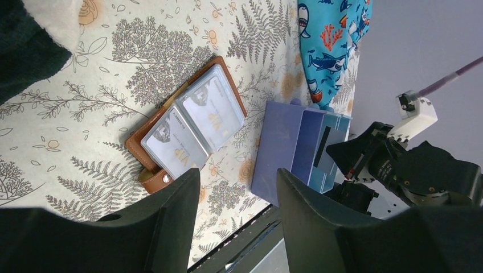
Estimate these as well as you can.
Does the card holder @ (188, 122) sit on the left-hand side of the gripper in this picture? yes
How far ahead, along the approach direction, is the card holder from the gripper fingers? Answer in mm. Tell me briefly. 121 millimeters or so.
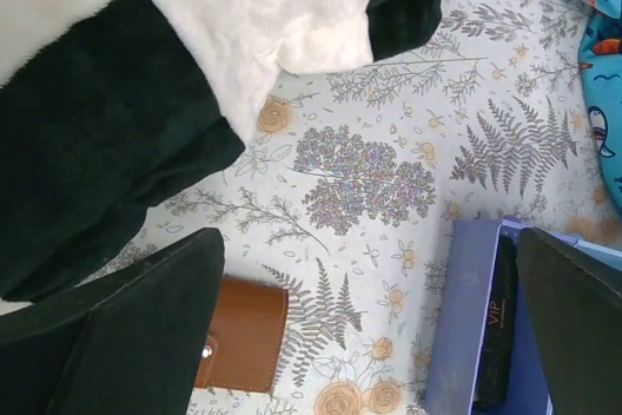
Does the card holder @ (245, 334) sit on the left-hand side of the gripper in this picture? yes
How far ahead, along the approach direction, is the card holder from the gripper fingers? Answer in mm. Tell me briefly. 56 millimeters or so.
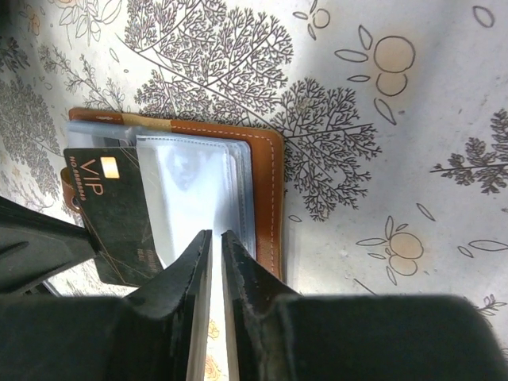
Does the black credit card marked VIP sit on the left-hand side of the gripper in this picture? yes
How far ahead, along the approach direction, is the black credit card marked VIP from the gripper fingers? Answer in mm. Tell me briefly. 28 millimeters or so.
